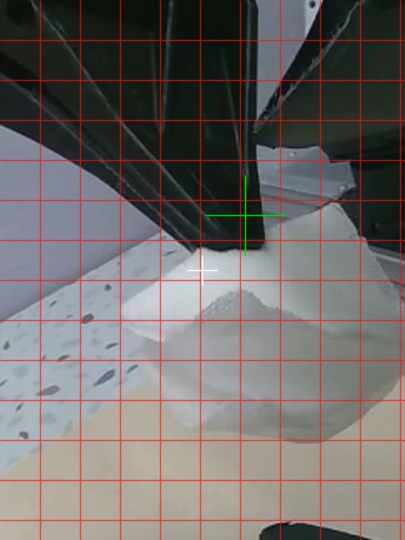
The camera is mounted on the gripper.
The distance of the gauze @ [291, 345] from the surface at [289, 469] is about 24.2 cm.
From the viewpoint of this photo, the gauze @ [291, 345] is 13.5 cm away.
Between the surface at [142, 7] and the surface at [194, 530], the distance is 26.1 cm.
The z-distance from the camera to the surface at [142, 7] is 18.3 cm.
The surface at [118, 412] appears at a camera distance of 46.7 cm.
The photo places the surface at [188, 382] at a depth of 13.7 cm.
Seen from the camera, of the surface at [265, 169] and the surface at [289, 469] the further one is the surface at [265, 169].
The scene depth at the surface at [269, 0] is 77.6 cm.
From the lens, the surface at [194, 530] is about 33.9 cm away.
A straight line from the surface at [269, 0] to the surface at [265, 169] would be 19.4 cm long.
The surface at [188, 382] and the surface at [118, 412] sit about 34.4 cm from each other.
